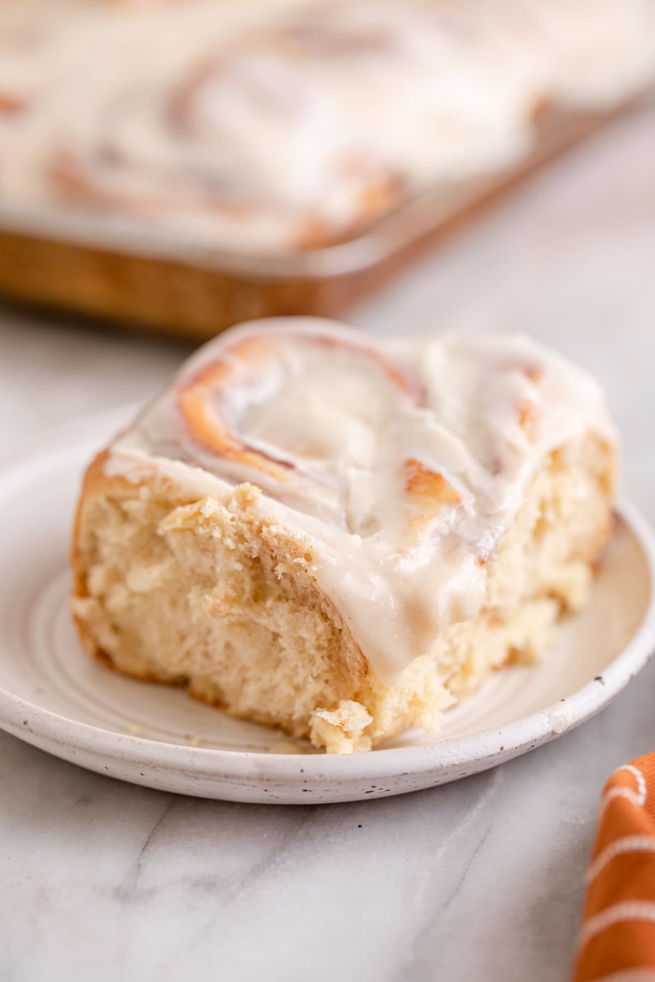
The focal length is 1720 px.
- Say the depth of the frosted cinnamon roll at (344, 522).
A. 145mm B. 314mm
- B
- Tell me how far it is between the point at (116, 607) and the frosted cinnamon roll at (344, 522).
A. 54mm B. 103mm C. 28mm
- A
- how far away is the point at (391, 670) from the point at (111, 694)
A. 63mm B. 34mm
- A
